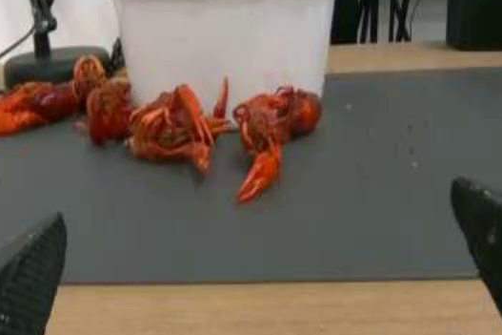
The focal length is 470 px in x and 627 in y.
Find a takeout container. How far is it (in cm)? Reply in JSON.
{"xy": [253, 31], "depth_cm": 35.5}
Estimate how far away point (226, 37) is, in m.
0.355
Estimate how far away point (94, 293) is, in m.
0.207
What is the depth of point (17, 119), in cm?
42.2
